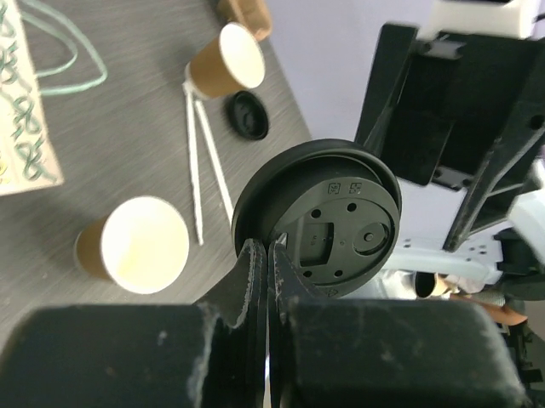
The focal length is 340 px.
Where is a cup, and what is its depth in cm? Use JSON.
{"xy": [134, 248], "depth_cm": 35.7}
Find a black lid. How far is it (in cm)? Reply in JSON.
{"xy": [247, 114], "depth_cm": 59.2}
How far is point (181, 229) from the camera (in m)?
0.34
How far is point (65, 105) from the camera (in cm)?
35.4
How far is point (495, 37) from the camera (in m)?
0.19
